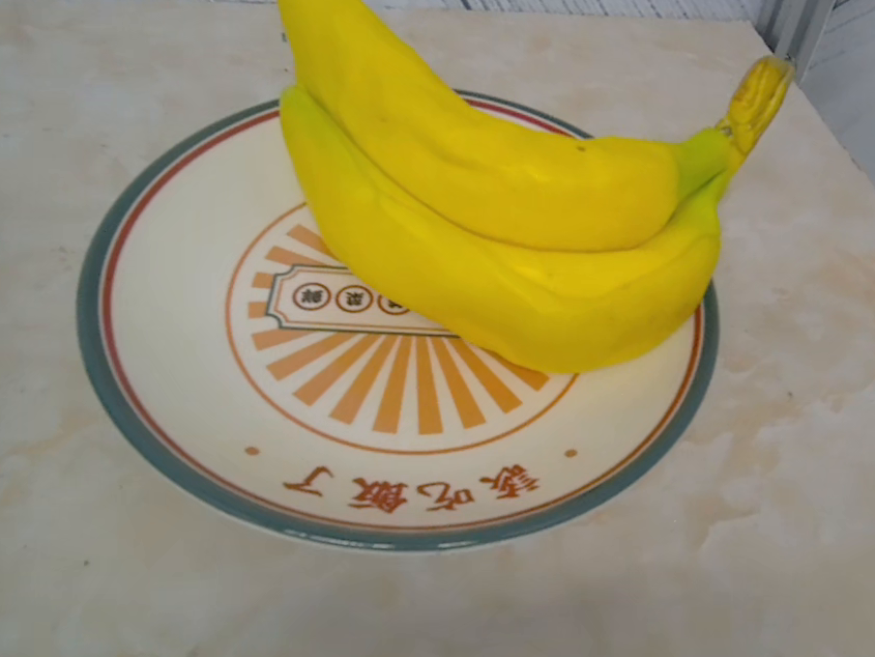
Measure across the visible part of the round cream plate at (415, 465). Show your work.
Real size ≈ 17.8 cm
Opposite edges: (94, 242), (638, 477)
Apparent size = √((638 - 94)² + (477 - 242)²) = 593 px
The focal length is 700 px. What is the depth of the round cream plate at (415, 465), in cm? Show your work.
Distance from the camera = focal length · real size / apparent size = 700 · 17.8 / 593 = 21.0 cm
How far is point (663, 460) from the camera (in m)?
0.22
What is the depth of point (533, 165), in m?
0.19
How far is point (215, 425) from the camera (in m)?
0.19
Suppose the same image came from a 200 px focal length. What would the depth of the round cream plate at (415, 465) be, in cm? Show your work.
Distance from the camera = focal length · real size / apparent size = 200 · 17.8 / 593 = 6.0 cm
